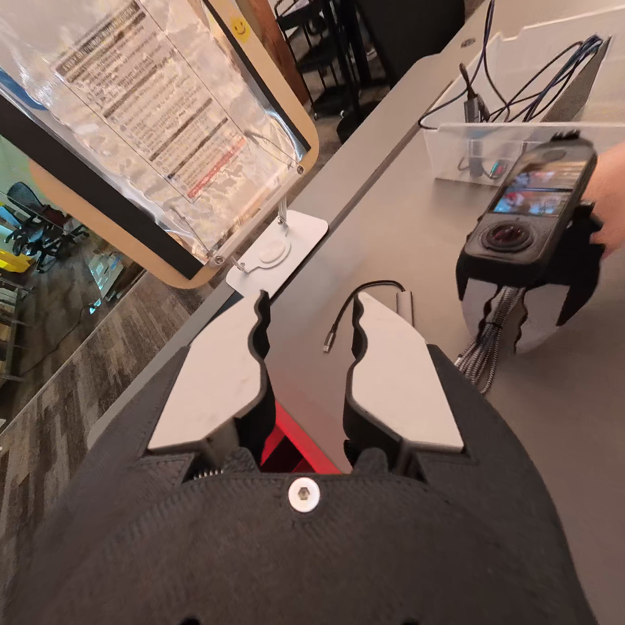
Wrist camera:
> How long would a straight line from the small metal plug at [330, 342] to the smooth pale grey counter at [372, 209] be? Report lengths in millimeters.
278 millimeters.
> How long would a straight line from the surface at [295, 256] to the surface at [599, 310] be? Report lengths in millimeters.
438 millimeters.
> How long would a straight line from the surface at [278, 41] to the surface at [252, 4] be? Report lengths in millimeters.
297 millimeters.
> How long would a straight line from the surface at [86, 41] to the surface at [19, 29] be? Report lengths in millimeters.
53 millimeters.
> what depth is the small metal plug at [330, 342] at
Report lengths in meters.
0.398 meters.
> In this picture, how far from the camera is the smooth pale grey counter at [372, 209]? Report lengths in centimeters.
50.3 centimeters.
